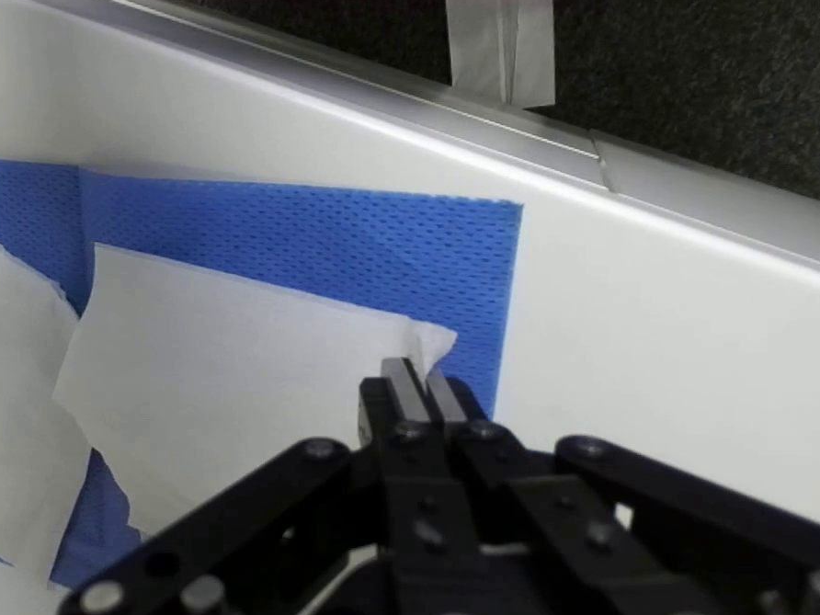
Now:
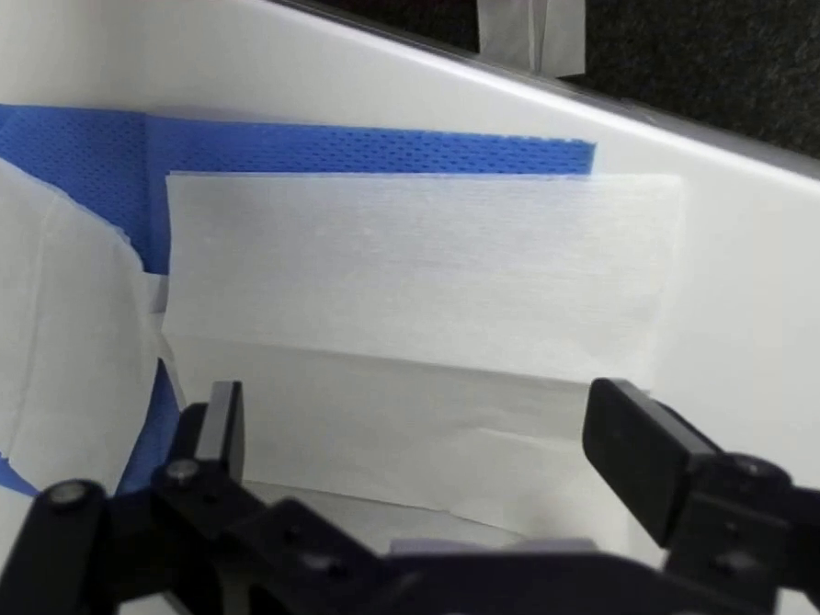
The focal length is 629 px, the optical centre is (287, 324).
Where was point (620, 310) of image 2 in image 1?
[555, 373]
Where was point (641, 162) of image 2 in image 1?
[568, 225]
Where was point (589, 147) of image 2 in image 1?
[517, 208]
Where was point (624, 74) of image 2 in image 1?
[593, 105]
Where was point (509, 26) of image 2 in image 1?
[480, 59]
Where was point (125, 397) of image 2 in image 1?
[66, 453]
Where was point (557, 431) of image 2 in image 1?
hidden
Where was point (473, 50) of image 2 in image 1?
[445, 82]
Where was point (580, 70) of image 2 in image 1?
[550, 101]
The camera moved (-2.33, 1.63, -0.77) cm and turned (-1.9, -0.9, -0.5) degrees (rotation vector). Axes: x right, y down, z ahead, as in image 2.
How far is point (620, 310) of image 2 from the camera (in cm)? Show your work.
In image 1: (555, 373)
Lens distortion: small
With the camera's turn undone = (555, 373) rotated by (1.9, 0.9, 0.5) degrees = (566, 355)
Disparity in x = 566 - 620 = -54 px
Pixels from centre = 566 - 287 = 279 px
Depth = (focal length · move right - pixels from centre · move ahead) / disparity = (629 · (-2.33) - 279 · (-0.77)) / (-54) = (-1465.57 - (-214.83)) / (-54) = -1250.74 / (-54) = 23.2 cm
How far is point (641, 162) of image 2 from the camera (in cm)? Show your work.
In image 1: (568, 225)
Lens distortion: small
With the camera's turn undone = (568, 225) rotated by (1.9, 0.9, 0.5) degrees = (583, 205)
Disparity in x = 583 - 641 = -58 px
Pixels from centre = 583 - 287 = 296 px
Depth = (focal length · move right - pixels from centre · move ahead) / disparity = (629 · (-2.33) - 296 · (-0.77)) / (-58) = (-1465.57 - (-227.92)) / (-58) = -1237.65 / (-58) = 21.3 cm
